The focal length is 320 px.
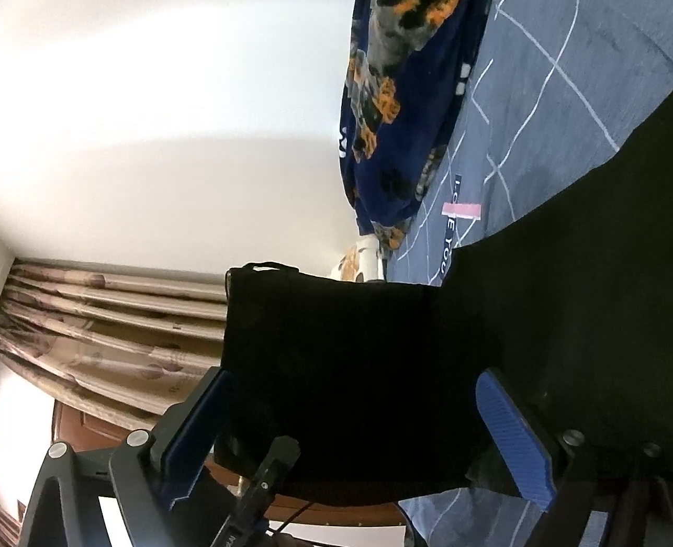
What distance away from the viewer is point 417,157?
1.562ft

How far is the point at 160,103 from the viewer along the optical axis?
2.018 ft

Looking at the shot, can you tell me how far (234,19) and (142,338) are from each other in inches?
49.03

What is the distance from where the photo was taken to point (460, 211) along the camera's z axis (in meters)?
0.379

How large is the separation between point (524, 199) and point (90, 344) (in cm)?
167.2

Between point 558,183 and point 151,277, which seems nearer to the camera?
point 558,183

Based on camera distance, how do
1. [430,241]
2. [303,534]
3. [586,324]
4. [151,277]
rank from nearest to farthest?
[586,324]
[430,241]
[303,534]
[151,277]

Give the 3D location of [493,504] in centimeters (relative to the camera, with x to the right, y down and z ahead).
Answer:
(12.6, 19.0, 18.9)

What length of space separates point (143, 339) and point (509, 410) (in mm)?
1448

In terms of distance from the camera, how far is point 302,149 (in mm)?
748

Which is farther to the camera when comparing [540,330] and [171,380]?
[171,380]

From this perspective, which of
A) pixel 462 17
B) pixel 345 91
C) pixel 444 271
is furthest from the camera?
pixel 345 91

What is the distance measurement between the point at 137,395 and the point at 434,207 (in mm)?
1285

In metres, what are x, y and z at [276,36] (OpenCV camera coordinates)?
(-0.122, -0.453, 0.486)

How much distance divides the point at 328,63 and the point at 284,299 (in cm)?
52.3

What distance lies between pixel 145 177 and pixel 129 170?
0.063 m

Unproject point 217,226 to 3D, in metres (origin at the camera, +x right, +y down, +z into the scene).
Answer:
(-0.411, -0.161, 1.055)

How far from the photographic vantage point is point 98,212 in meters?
0.998

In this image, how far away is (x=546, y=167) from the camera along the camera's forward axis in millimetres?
197

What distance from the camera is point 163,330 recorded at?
3.948 ft

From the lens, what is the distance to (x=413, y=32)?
1.043ft

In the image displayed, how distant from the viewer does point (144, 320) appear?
1.213 m

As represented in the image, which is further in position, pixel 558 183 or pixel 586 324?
pixel 558 183
